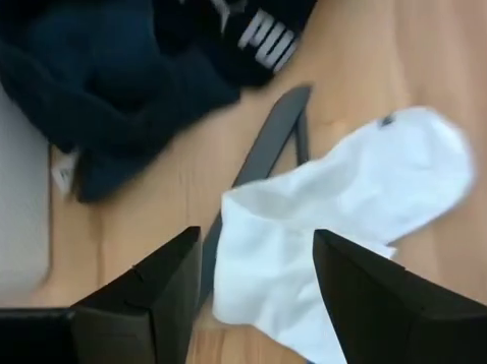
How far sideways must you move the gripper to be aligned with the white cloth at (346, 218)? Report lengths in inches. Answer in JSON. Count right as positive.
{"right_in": 2.8}
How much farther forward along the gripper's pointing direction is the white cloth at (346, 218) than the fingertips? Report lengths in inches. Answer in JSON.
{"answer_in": 4.2}
